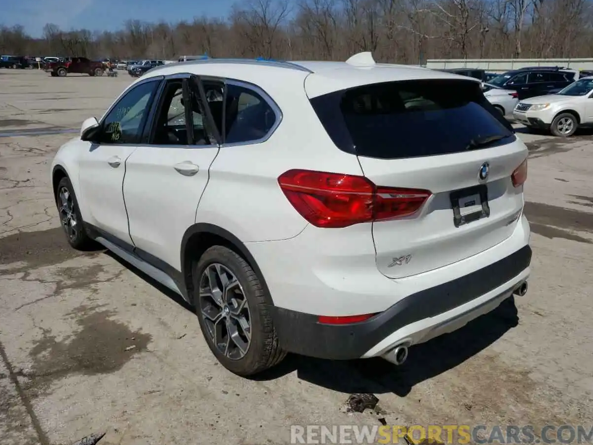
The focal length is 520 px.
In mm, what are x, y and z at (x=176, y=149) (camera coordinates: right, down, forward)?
(-799, -488, 3494)

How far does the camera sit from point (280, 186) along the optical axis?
2.65 m

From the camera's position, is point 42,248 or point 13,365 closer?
point 13,365

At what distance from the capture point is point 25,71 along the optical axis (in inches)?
2722

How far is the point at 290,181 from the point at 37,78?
55.3m

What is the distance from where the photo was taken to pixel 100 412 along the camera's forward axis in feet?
9.73

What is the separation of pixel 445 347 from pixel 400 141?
1635 millimetres

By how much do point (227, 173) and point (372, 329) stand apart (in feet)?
3.86

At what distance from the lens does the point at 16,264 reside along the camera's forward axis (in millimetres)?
5174

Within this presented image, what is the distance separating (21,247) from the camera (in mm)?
5648

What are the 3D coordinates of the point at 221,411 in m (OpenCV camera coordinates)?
(-0.42, 1.07, 2.96)

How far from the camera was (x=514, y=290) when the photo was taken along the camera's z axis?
322cm

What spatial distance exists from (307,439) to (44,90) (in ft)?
117

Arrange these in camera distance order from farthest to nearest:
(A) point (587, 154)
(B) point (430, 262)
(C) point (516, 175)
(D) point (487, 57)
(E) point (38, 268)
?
(D) point (487, 57)
(A) point (587, 154)
(E) point (38, 268)
(C) point (516, 175)
(B) point (430, 262)

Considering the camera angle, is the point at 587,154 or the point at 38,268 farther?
the point at 587,154

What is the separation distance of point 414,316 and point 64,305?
3002 millimetres

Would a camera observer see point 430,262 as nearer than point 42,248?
Yes

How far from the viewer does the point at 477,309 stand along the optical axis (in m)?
2.92

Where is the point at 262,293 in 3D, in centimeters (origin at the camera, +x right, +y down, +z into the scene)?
(-19, 39, 284)

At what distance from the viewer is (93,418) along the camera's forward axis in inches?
115

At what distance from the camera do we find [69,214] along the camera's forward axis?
5428mm

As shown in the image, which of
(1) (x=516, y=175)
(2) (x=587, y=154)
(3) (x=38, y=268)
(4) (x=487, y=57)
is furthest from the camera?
(4) (x=487, y=57)

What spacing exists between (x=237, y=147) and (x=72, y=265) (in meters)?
2.95
